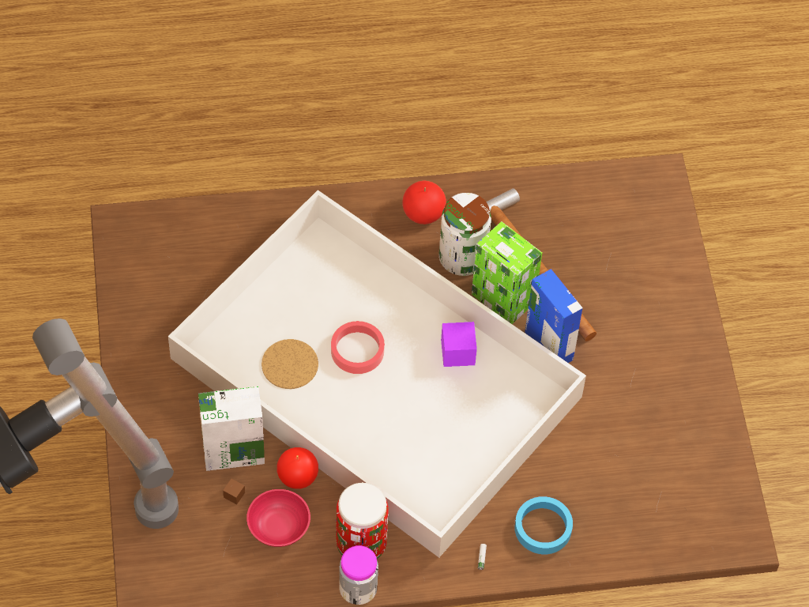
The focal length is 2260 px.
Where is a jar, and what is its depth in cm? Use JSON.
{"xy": [358, 574], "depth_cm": 363.2}
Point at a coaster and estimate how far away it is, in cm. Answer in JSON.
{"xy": [290, 363], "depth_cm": 394.9}
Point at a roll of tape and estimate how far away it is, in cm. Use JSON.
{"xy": [357, 329], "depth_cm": 398.2}
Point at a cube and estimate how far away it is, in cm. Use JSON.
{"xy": [234, 491], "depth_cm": 379.3}
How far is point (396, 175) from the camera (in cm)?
506.0
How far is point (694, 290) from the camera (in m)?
4.062
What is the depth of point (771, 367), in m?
4.822
